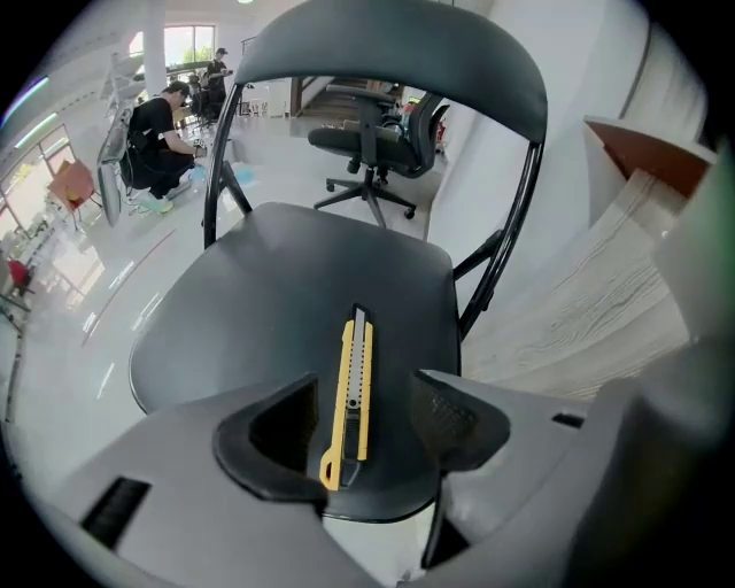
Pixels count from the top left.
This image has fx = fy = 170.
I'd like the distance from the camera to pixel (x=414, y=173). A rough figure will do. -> 65 centimeters
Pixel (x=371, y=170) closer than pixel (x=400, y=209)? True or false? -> True
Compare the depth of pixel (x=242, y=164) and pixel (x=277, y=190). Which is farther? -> Pixel (x=242, y=164)
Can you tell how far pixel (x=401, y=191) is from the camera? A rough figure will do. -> 108 centimeters
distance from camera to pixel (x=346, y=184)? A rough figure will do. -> 105 centimeters
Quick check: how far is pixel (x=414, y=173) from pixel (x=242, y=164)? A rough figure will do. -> 170 centimeters
